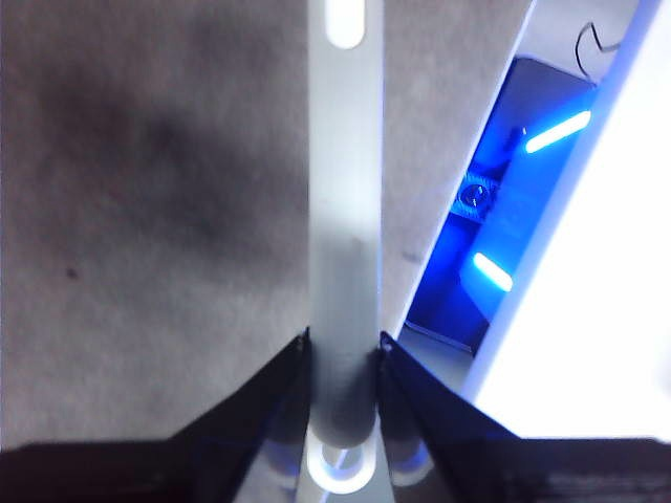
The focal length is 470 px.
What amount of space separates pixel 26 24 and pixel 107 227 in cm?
9.6

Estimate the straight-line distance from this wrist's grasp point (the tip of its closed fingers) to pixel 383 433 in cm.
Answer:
1.8

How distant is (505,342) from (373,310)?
5.20 inches

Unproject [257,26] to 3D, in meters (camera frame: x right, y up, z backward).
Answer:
(-0.038, 0.100, -0.211)

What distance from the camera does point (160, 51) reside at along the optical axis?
21.1 cm

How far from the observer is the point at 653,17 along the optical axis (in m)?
0.21

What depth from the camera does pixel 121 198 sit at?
219 mm

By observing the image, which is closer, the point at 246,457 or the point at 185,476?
the point at 185,476

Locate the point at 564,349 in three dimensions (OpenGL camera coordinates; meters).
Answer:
(0.104, -0.046, -0.226)

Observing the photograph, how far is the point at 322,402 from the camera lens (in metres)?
0.12

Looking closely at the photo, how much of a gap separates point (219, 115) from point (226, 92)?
1.1 cm

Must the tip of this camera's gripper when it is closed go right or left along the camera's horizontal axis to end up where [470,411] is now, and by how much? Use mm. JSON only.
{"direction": "right", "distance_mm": 22}

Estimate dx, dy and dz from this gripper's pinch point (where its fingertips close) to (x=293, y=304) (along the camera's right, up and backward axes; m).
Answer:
(-0.025, 0.005, -0.103)

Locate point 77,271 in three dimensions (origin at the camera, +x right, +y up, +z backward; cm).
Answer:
(-12.4, -0.9, -22.3)

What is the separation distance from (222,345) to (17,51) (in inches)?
6.32

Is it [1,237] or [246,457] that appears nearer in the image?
[246,457]

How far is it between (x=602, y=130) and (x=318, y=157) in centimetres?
16.4

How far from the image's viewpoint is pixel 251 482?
0.08 meters

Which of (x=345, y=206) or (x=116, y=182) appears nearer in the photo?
(x=345, y=206)

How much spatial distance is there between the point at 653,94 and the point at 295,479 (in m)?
0.22

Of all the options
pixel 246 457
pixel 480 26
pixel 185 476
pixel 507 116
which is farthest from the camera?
pixel 507 116

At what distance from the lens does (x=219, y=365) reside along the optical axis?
23.0 cm

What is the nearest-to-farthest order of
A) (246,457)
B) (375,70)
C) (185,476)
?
(185,476) < (246,457) < (375,70)

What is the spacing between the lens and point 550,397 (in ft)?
0.75

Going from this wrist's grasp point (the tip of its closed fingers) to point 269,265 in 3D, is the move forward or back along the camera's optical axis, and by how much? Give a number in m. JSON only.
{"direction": "forward", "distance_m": 0.101}

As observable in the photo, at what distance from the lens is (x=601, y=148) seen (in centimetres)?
21.4

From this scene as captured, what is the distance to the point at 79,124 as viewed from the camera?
0.21 metres
